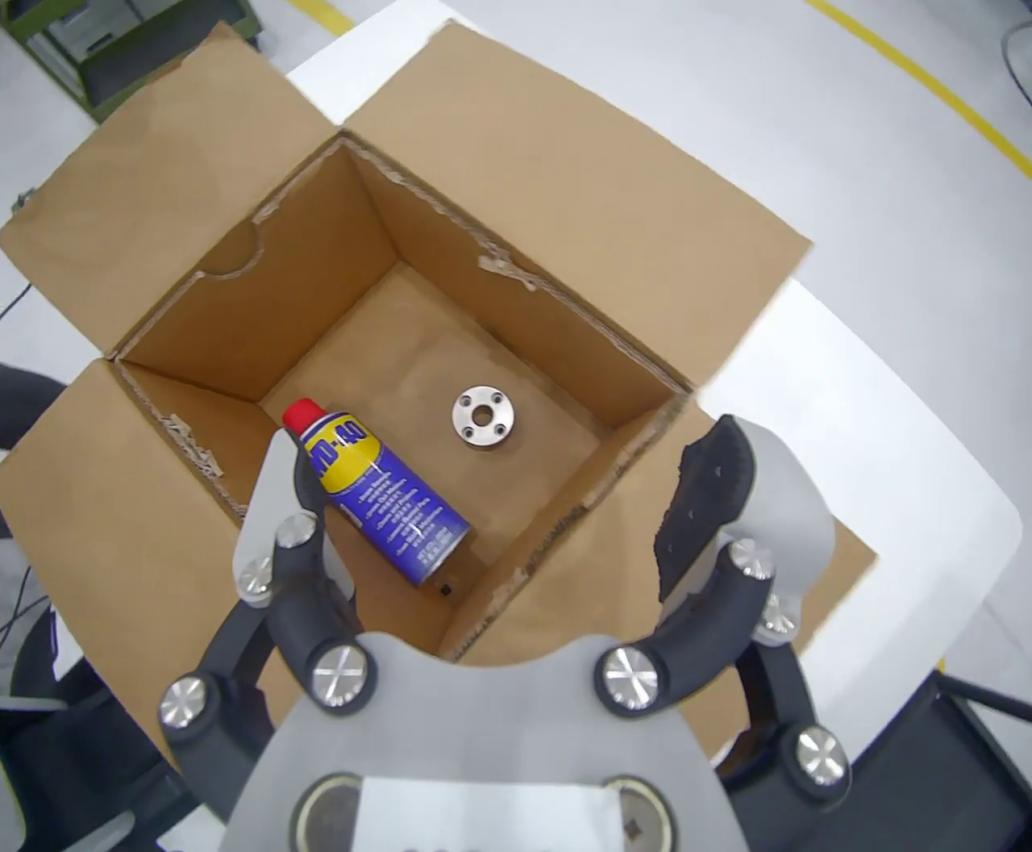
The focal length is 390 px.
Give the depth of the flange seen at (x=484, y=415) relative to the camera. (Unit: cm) 37.2
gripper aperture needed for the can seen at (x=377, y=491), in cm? 6.2
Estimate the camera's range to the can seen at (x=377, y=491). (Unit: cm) 31.1
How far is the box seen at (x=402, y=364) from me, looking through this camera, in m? 0.397
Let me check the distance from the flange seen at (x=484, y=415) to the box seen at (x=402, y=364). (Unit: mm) 102
